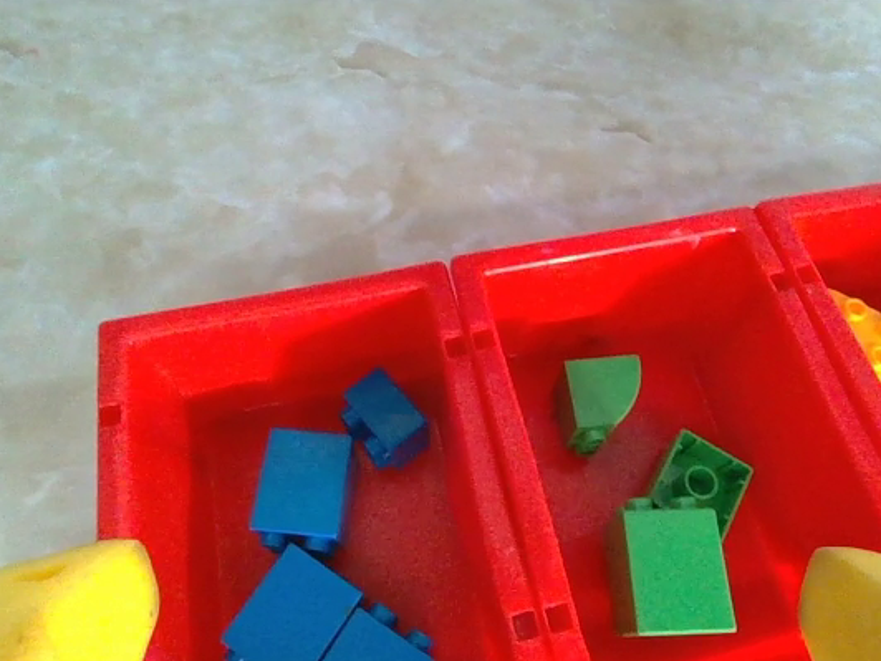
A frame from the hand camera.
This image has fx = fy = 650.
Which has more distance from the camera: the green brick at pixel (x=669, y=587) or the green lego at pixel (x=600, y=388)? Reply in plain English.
That would be the green lego.

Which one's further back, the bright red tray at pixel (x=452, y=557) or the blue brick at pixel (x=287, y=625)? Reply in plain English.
The bright red tray is deeper.

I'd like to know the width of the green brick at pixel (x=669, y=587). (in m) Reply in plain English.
Something like 0.039 meters.

